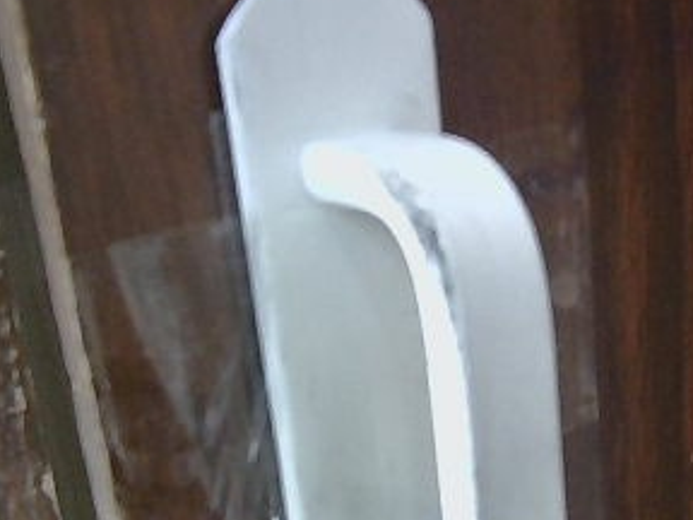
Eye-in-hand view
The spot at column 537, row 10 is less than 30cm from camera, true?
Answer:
Yes
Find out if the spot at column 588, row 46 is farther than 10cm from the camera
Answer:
Yes
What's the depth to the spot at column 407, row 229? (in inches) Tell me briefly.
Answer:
The camera sees the spot at column 407, row 229 at a depth of 4.9in.
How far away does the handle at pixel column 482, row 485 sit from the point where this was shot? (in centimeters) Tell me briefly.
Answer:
The handle at pixel column 482, row 485 sits 12.1cm from the camera.
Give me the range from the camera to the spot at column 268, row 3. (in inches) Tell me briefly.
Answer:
The z-distance from the camera to the spot at column 268, row 3 is 5.4in.
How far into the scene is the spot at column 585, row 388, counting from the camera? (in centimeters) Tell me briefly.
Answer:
The estimated depth of the spot at column 585, row 388 from the camera is 24.1cm.
